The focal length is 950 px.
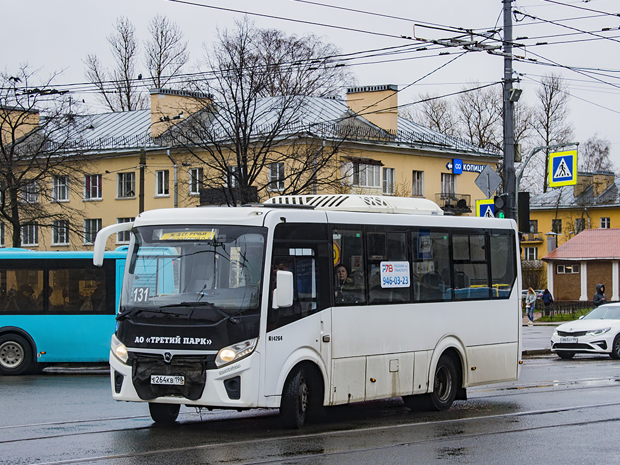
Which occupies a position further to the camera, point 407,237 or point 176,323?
point 407,237

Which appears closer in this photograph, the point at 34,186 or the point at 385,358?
the point at 385,358

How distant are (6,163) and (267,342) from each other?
30204 millimetres

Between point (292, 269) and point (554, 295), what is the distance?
68364mm

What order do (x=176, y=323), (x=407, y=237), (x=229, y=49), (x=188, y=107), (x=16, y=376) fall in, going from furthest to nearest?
(x=188, y=107) → (x=229, y=49) → (x=16, y=376) → (x=407, y=237) → (x=176, y=323)

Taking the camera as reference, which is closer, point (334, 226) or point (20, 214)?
point (334, 226)

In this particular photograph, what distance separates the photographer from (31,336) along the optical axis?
19.1 metres

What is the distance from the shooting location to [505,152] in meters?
21.4

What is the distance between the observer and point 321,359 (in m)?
11.2

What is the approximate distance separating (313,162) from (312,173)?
49 centimetres

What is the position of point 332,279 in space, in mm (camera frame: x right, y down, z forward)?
(269, 572, 11555)

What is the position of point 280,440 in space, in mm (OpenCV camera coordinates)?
(-315, 2229, 10156)

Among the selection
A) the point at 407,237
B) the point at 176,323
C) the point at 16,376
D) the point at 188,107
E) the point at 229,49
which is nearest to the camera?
the point at 176,323

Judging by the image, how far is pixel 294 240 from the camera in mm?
11179

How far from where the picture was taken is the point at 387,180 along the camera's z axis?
183 feet

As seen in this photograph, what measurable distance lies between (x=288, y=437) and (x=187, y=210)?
292cm

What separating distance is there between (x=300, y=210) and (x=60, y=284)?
947 cm

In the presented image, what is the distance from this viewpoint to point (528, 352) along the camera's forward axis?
25.2 metres

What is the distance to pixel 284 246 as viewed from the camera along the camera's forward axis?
11031 millimetres

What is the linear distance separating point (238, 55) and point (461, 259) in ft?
86.1

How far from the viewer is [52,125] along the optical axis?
139 feet

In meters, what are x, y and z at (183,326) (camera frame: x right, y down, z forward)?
(-1.39, 1.03, 10.41)

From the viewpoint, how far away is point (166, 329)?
10489 millimetres
